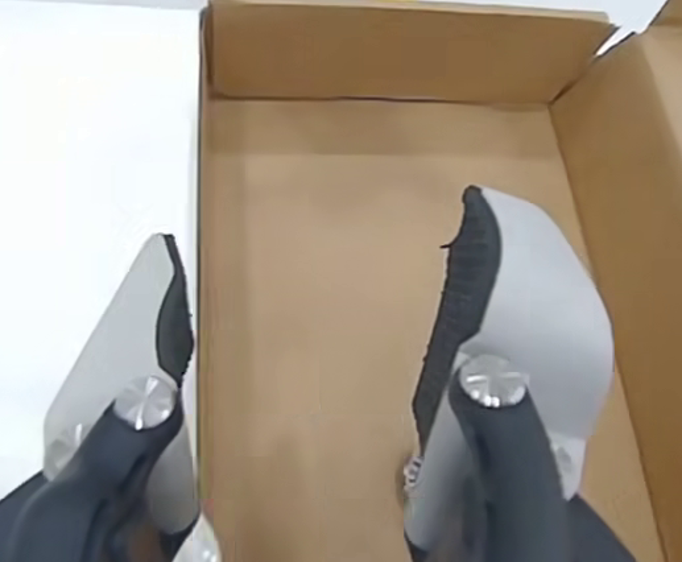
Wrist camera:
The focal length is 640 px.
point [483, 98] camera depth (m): 0.35
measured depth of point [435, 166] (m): 0.34
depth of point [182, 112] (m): 0.33
